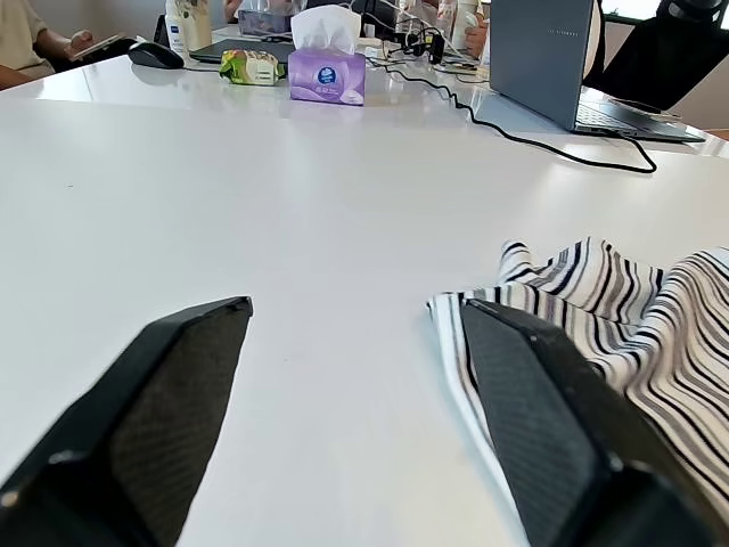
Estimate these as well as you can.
Camera-to-spot at <590, 332> range (mm)? No need to be exact.

192 mm from the camera.

Check whether the spot at <455, 101> lies at a greater depth than the tissue box at <328, 71>. (yes/no)

yes

Length of the straight line joining the tissue box at <328, 71> and the spot at <455, 101> (mm)? No need to be exact.

About 262 mm.

What depth does the camera see the spot at <458, 365> at (mm)? No need to be exact.

I'd estimate 173 mm.

I need to know if the spot at <263, 74> is closer than 1000 mm to the camera. (yes/no)

yes

If I drew a straight line from the spot at <328, 474> to the spot at <228, 202>, how long would it be (mm)? No need to be exact.

Around 230 mm, point to point.

So how far away from us is the spot at <483, 364> in this picture (mm)? No need to be exact.

Close to 86 mm.

i need the depth for the spot at <228, 202>
Answer in mm. No need to be exact.

Close to 282 mm.

